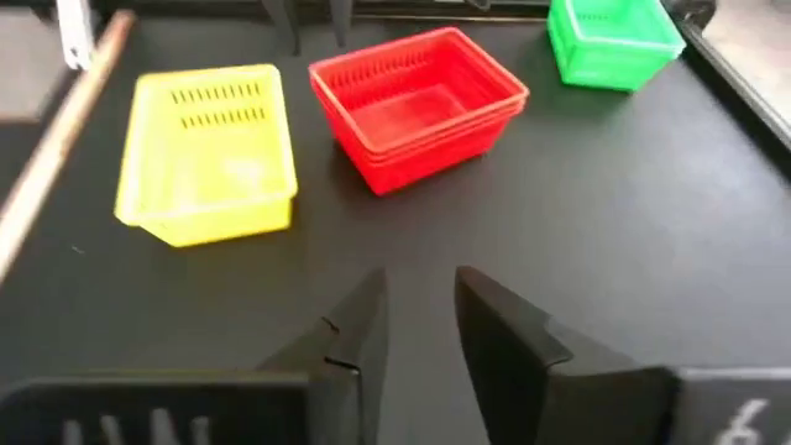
The side of the gripper that the green basket at pixel [608, 47] is on is the right.
Distance from the fingertips to the red basket at pixel [422, 99]: 33.0 cm.
In my own camera frame, to point at the green basket at pixel [608, 47] I have to go up.
